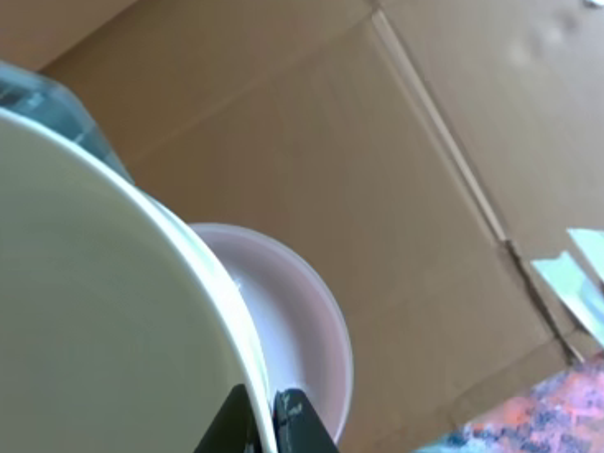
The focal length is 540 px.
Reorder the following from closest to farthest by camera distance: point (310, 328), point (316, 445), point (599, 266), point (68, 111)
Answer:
1. point (316, 445)
2. point (310, 328)
3. point (68, 111)
4. point (599, 266)

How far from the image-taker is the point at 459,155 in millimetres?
786

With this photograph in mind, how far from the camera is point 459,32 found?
0.762m

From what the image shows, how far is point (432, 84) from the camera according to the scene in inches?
30.31

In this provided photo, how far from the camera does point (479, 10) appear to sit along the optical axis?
75.9 centimetres

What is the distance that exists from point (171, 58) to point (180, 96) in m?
0.054

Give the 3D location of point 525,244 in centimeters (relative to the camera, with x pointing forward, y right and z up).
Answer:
(80.9, 32.8, -2.7)

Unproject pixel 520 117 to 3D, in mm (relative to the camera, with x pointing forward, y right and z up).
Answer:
(782, 312, 156)

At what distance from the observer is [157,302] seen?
0.380ft

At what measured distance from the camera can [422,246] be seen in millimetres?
803

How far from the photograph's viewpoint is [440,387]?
0.838 metres

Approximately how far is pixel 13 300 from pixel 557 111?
2.663 ft

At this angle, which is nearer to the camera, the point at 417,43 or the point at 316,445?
the point at 316,445

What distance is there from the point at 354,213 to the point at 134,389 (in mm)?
683

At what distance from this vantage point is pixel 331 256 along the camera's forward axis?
2.626 feet

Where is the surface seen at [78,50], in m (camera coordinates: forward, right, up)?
(0.747, -0.323, 0.254)

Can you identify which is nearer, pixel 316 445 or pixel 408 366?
pixel 316 445

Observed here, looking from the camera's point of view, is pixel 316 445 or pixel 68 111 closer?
pixel 316 445

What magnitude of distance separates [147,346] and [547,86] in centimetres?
79.5

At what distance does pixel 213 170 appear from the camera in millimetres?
777

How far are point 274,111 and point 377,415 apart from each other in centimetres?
49.1

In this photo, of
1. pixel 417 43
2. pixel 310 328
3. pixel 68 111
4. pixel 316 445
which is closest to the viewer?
pixel 316 445

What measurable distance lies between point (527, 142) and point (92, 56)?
0.639 m
